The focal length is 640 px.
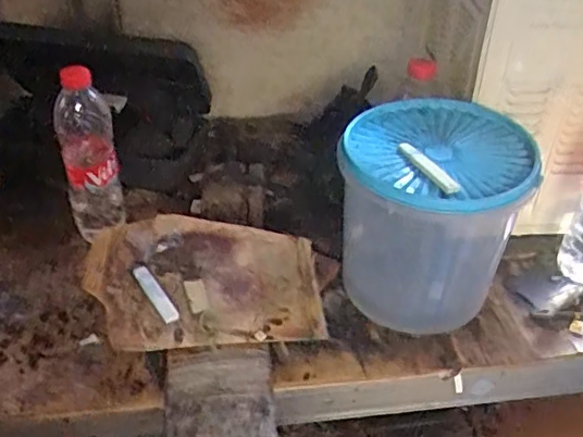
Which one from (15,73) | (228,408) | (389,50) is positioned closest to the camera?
(228,408)

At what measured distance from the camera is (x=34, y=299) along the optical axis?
2.380 ft

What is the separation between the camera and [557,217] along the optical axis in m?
0.814

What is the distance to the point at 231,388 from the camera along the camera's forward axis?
1.877 feet

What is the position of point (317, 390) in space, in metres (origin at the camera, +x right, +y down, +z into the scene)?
(0.026, 0.178, 0.660)

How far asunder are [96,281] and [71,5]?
43.0 cm

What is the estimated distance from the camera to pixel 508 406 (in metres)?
1.561

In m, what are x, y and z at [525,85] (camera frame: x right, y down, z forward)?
(0.266, -0.151, 0.723)

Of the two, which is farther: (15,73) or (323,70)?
(323,70)

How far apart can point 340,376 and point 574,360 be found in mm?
267

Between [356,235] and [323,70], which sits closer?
[356,235]

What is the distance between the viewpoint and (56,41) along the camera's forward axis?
877 mm

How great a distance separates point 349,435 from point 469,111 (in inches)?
40.09

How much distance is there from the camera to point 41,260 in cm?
77.7

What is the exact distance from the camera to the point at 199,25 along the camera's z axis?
38.99 inches

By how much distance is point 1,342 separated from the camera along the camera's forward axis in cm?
67.0

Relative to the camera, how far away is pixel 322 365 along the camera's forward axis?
0.653 m

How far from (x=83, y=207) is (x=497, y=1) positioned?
0.517 m

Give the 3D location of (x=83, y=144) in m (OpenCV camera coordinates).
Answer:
(-0.234, -0.084, 0.726)

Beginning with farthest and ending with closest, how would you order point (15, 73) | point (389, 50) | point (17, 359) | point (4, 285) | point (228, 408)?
point (389, 50) > point (15, 73) > point (4, 285) > point (17, 359) > point (228, 408)

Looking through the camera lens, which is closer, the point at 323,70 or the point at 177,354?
the point at 177,354

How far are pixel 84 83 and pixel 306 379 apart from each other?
378 millimetres

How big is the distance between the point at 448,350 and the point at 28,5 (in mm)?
703
